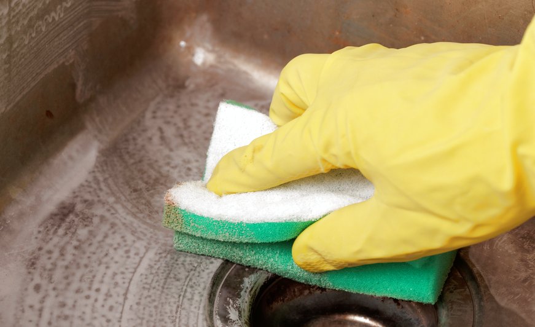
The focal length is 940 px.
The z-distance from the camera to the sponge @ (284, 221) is 13.9 inches.
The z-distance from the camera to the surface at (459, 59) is 12.3 inches.
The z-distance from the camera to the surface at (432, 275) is 14.4 inches.
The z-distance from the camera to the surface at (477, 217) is 11.9 inches.
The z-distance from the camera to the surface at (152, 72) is 18.7 inches.
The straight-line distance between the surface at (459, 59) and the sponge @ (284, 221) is 3.6 inches.
